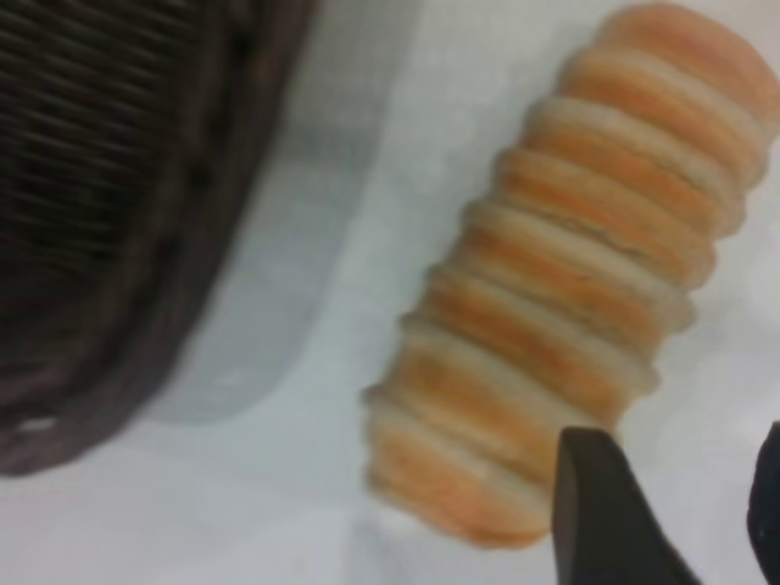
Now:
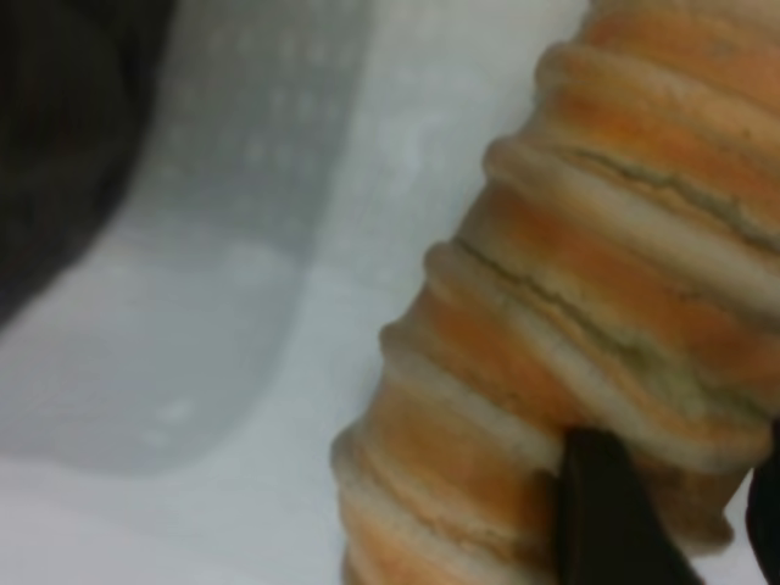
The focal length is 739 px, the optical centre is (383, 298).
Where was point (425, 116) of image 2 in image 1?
[389, 197]
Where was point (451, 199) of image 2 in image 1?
[406, 249]
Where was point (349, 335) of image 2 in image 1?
[339, 338]
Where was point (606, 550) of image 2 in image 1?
on the gripper
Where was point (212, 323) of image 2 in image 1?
[246, 331]
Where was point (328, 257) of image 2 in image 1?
[326, 287]
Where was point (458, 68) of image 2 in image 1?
[410, 168]
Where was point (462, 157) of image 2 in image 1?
[413, 223]
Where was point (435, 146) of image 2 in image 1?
[396, 216]
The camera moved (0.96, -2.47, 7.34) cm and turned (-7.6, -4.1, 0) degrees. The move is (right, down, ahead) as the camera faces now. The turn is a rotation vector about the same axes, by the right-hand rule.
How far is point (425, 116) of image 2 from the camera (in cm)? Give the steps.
Same point in image 1: (389, 197)
Lens distortion: small
Corrected for the turn = (389, 197) rotated by (7.6, 4.1, 0) degrees = (443, 94)
Disparity in y = 94 - 116 = -22 px
Pixels from centre = 94 - 298 = -204 px
Depth = (focal length * move down - pixels from centre * move ahead) / disparity = (739 * (-2.47) - (-204) * 7.34) / (-22) = (-1825.33 - (-1497.36)) / (-22) = -327.97 / (-22) = 14.9 cm
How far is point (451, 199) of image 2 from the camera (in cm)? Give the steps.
Same point in image 1: (406, 249)
Lens distortion: small
Corrected for the turn = (406, 249) rotated by (7.6, 4.1, 0) degrees = (460, 149)
Disparity in y = 149 - 199 = -50 px
Pixels from centre = 149 - 298 = -149 px
Depth = (focal length * move down - pixels from centre * move ahead) / disparity = (739 * (-2.47) - (-149) * 7.34) / (-50) = (-1825.33 - (-1093.66)) / (-50) = -731.67 / (-50) = 14.6 cm
